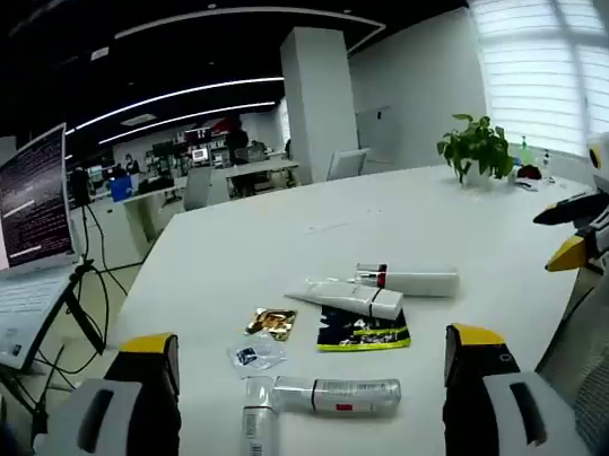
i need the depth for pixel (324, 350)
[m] Around 0.272 meters.
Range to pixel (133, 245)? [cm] Around 215.7 centimeters.
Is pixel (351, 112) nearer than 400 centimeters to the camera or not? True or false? True.
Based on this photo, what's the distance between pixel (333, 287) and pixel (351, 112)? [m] Around 3.194 meters.
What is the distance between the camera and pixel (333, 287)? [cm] Around 35.8 centimeters.
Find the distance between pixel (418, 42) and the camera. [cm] Around 212.2 centimeters.
